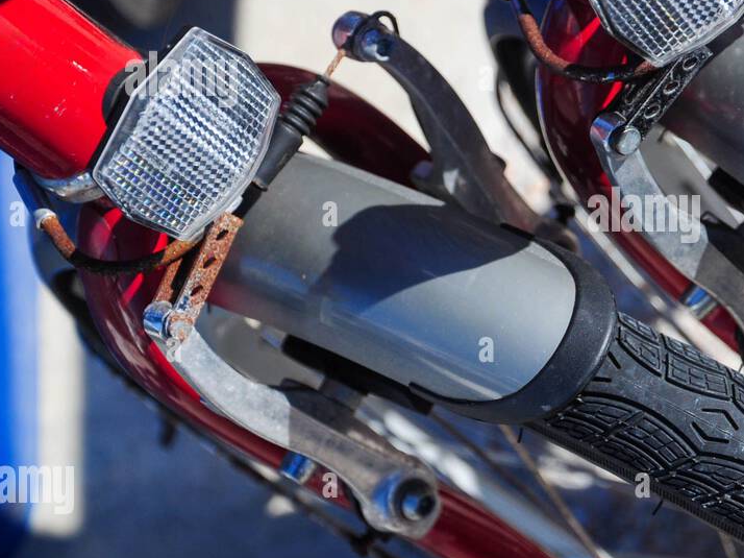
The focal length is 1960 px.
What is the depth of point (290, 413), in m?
0.518
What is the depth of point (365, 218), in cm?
50.4
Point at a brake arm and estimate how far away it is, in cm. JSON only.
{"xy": [445, 128], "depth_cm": 53.4}
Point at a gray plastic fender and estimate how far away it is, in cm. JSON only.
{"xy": [418, 292], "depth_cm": 49.4}
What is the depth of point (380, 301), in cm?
49.7
